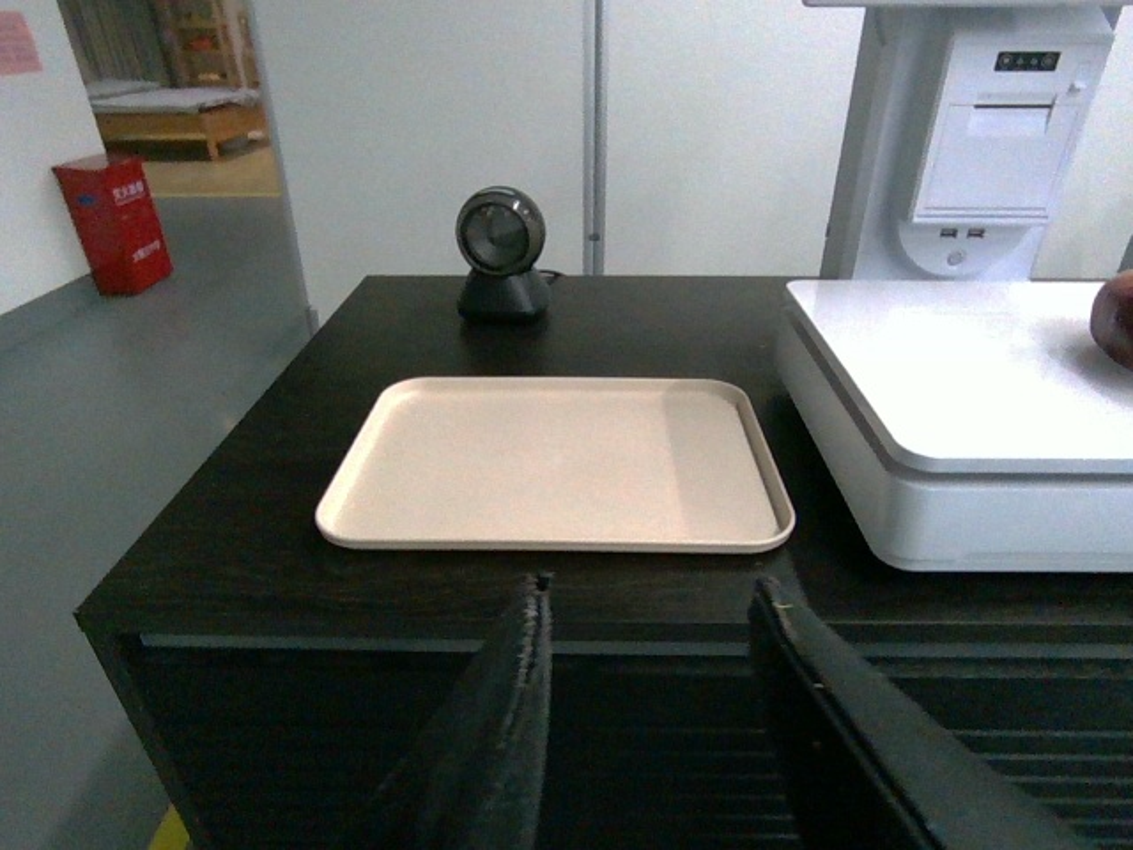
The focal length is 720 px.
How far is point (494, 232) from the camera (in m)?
0.719
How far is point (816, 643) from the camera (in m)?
0.081
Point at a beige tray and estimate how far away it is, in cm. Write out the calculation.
Position in the image: (611, 464)
Opposite edges: (343, 462), (775, 466)
Apparent size = √((775 − 343)² + (466 − 462)²) = 432 px
Physical size ≈ 30.0 cm
Distance from the camera = focal length × physical size / apparent size = 720 × 30.0 / 432 = 50.0 cm
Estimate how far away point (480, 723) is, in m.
0.072
